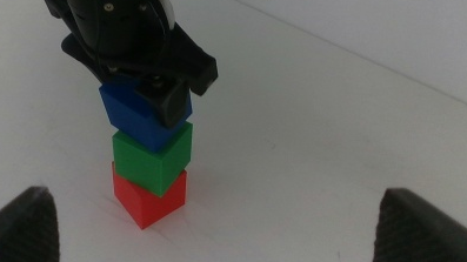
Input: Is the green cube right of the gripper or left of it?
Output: left
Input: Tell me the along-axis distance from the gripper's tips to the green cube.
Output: 0.290m
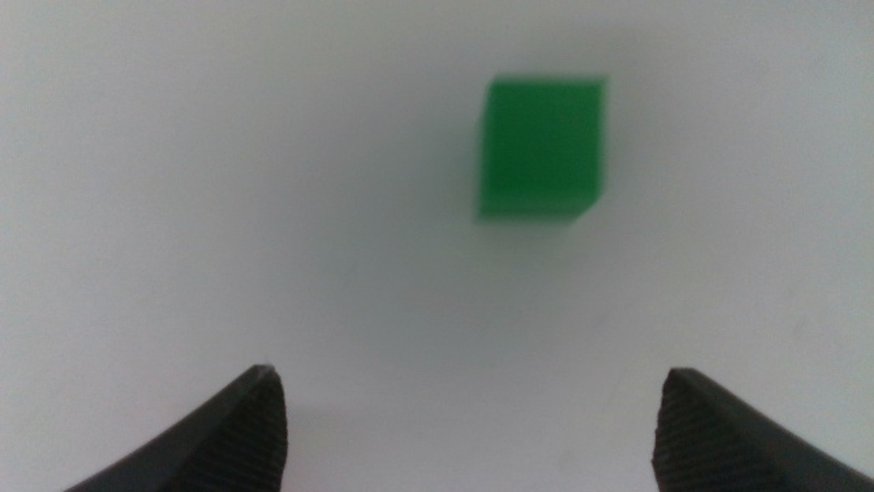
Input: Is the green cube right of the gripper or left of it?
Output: right
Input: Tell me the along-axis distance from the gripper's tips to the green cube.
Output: 0.137m
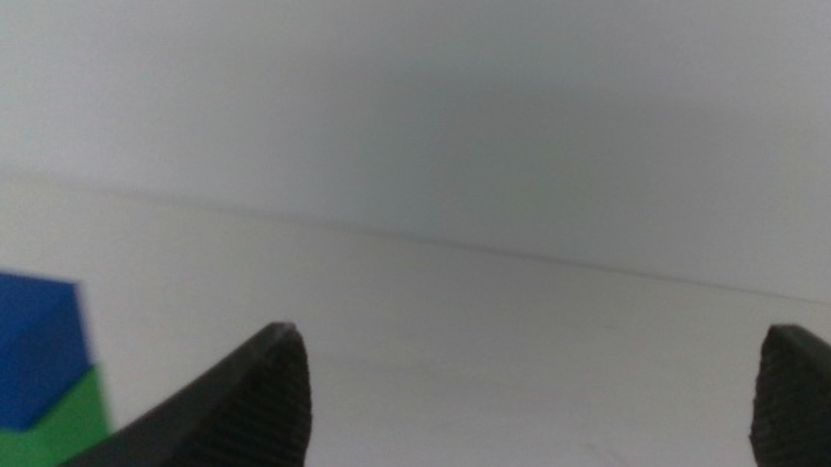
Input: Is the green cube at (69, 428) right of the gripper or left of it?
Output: left
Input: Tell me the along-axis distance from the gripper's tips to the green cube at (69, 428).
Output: 0.207m
